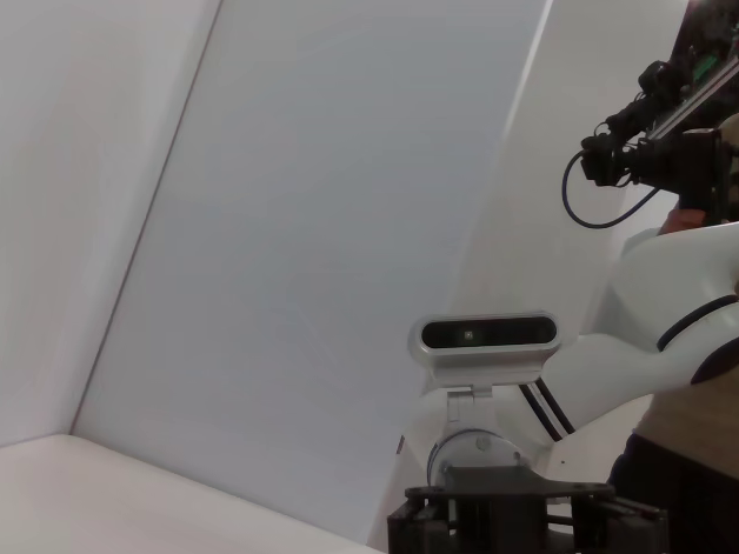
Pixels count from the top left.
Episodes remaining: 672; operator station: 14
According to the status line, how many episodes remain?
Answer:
672 episodes
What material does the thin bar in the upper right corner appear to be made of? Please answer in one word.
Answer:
Metal
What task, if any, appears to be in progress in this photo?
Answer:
No clear task is visible
So how far away from us is the pale wall located at 301,228 in this picture?
Answer:
0.840 m
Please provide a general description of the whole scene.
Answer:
The view is tilted and is mostly filled by plain, pale panels above a white surface. On the right is white robotic equipment with dark stripes and a rounded housing with a dark front, with black mechanical parts at the bottom edge. Further black equipment and a looping cable appear towards the upper right.
